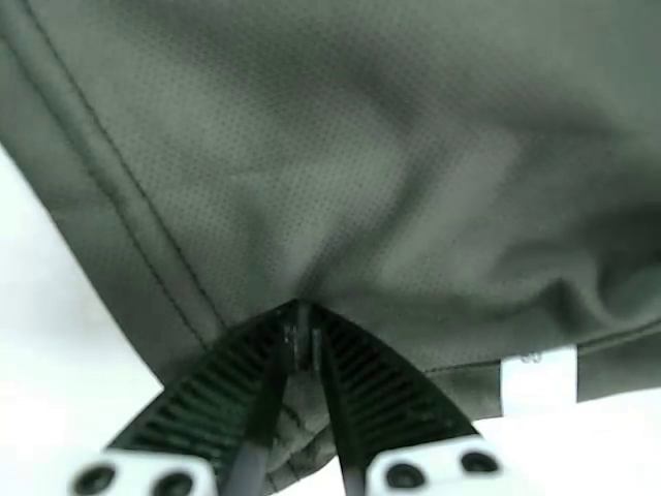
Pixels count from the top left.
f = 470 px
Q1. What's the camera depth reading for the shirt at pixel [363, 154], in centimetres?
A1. Approximately 10.6 cm.

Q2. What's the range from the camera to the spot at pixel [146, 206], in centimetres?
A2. Approximately 10.7 cm.

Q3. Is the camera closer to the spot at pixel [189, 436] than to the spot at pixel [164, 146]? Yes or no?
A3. Yes.

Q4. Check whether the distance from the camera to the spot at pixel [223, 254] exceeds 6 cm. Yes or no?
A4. Yes.

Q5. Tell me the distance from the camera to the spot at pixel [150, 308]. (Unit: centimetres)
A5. Approximately 11.8 cm.

